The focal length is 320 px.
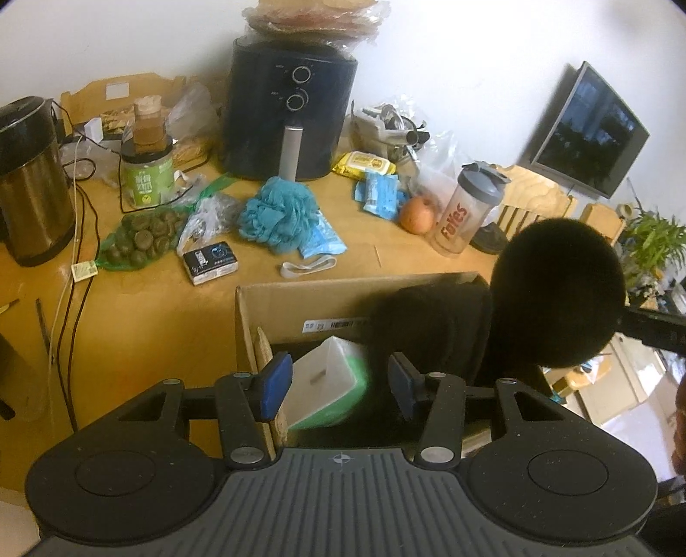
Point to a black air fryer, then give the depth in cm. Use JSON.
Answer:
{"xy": [290, 115], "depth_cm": 52.3}

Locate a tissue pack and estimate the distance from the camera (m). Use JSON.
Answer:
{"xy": [210, 262], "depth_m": 0.434}

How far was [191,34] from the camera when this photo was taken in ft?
1.986

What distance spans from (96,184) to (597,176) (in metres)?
2.071

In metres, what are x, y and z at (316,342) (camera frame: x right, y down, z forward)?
(-0.027, 0.065, 0.320)

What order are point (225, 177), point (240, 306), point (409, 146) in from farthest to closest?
point (409, 146) → point (225, 177) → point (240, 306)

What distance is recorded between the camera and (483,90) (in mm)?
950

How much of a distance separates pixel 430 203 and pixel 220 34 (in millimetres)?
721

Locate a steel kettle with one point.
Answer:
(28, 180)

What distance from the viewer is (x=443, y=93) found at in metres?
0.940

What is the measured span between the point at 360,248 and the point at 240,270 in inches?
8.56

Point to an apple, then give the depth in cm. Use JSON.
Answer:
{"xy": [416, 215], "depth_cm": 61.7}

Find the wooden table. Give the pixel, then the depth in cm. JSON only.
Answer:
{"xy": [162, 309], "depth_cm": 39.1}

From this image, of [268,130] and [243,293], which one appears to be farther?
[268,130]

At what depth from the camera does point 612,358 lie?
3.400ft

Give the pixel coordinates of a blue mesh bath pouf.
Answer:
(277, 212)

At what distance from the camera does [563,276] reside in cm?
21.3

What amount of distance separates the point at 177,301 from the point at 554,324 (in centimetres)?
44.5

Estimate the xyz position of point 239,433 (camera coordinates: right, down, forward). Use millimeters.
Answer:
(-24, 36, 66)

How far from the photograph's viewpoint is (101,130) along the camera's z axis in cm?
53.8

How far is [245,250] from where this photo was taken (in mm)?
498

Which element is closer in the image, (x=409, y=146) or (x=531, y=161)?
(x=409, y=146)

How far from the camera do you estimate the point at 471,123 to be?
105.3cm
